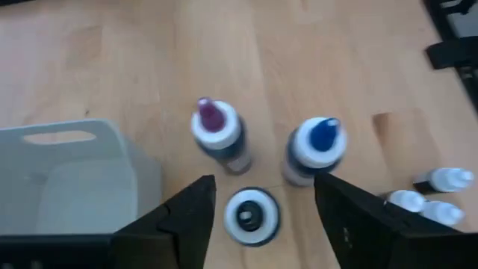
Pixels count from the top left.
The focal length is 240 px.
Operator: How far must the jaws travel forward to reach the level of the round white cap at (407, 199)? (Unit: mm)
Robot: About 46 millimetres.
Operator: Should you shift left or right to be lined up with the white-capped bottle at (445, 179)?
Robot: Right.
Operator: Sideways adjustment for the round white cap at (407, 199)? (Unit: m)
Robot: 0.106 metres right.
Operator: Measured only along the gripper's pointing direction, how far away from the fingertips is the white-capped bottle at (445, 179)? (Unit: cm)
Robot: About 5.5 centimetres.
